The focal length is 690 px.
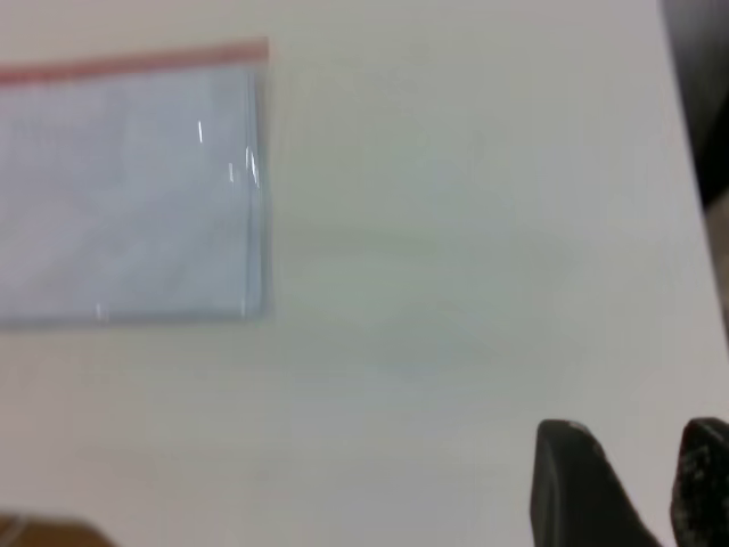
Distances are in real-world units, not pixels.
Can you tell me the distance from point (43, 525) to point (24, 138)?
0.307 meters

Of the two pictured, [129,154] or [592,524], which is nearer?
[592,524]

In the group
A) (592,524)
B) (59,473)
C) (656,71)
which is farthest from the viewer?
(656,71)

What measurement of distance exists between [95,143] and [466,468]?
38.6cm

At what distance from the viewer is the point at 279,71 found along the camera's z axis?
612 millimetres

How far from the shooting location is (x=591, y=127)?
1.964 ft

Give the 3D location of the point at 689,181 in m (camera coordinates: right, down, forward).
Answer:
(0.273, -0.081, 0.577)

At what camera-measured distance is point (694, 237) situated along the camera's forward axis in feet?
1.822

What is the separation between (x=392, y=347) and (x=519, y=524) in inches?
5.72

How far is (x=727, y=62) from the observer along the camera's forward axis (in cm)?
82.2

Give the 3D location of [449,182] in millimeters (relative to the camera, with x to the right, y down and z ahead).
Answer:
(75, -79, 567)

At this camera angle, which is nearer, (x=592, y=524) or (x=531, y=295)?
(x=592, y=524)

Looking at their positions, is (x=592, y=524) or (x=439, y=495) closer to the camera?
(x=592, y=524)

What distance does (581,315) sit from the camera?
52.1cm

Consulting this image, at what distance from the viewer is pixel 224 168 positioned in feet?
1.851

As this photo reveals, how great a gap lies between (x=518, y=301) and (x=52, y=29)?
0.469 meters

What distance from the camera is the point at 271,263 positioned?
528 mm

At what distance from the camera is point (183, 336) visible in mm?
500

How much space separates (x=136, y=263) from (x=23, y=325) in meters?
0.088

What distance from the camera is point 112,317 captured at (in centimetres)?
50.2

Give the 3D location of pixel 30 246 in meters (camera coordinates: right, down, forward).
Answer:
(-0.245, -0.024, 0.523)

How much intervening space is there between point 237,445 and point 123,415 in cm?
8.0

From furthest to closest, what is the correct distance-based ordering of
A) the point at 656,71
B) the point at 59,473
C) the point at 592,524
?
the point at 656,71 > the point at 59,473 > the point at 592,524
